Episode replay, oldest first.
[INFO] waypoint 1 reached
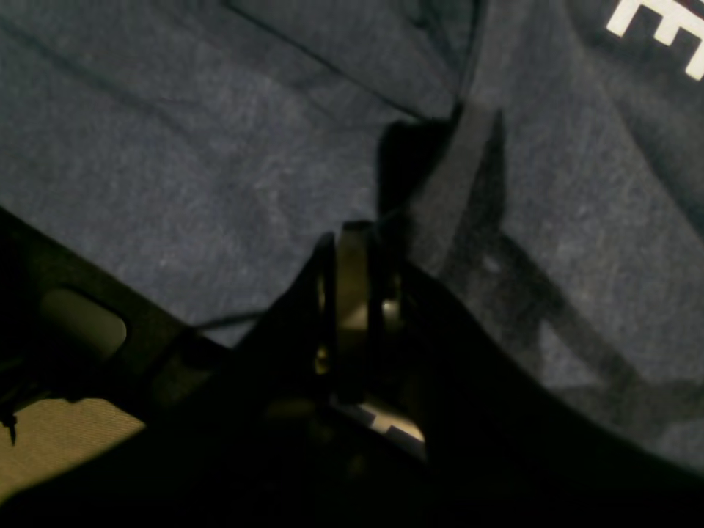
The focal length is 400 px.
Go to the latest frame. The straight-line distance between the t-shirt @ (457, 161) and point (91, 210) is 14 cm.
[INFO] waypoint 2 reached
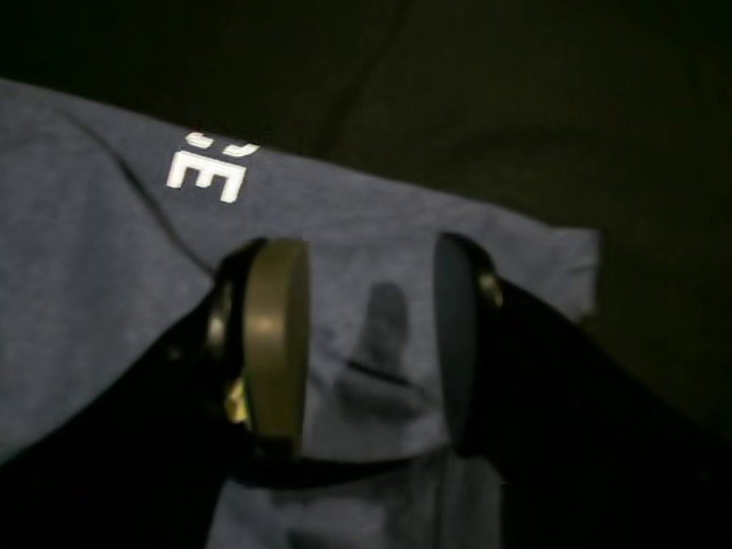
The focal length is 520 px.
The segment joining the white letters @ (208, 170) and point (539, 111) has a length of 18 cm.
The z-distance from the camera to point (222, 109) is 28 cm.
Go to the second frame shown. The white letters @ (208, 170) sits 27 cm from the camera.
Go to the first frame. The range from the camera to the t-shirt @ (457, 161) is 15 cm.
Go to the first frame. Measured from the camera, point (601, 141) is 14 cm away.
